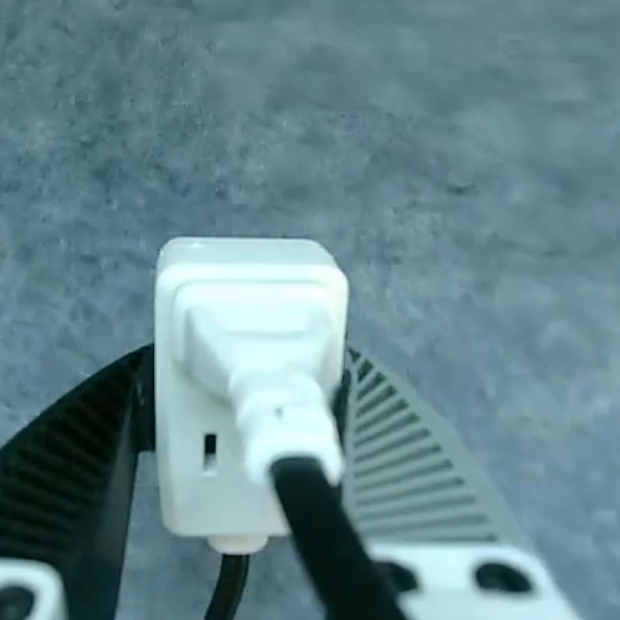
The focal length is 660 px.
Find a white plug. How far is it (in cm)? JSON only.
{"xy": [250, 310], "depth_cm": 11.2}
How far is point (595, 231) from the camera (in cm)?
14.8
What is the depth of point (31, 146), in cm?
17.5
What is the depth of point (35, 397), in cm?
19.1
